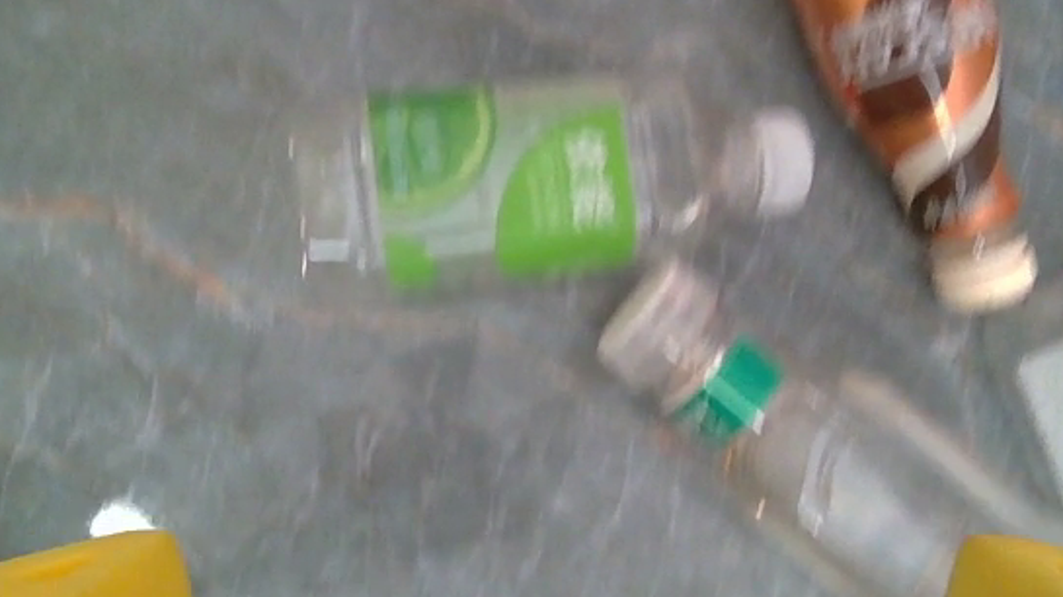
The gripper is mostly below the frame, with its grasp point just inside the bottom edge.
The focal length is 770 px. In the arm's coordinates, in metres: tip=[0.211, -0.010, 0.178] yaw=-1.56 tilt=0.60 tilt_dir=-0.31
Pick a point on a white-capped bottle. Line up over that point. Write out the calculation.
White-capped bottle: pixel (519, 178)
Going straight down, the gripper lands at: (469, 445)
Error right in the picture ~ 0.011 m
Error up in the picture ~ 0.078 m
Picture right, in the arm's axes = (cos(yaw), sin(yaw)) = (cos(-1.56), sin(-1.56)) = (0.011, -1.000)
Picture up, in the arm's axes = (-sin(yaw), cos(yaw)) = (1.000, 0.011)
Move = error right * picture right + error up * picture up = 0.011 * (0.011, -1.000) + 0.078 * (1.000, 0.011) = (0.078, -0.010) m
New position = tip + move = (0.211, -0.010) + (0.078, -0.010) = (0.289, -0.020) m
Distance to move = sqrt(0.078**2 + (-0.010)**2) = 0.079 m
Lined up to begin with (within 0.02 m)? 0.079 >= 0.02, so no
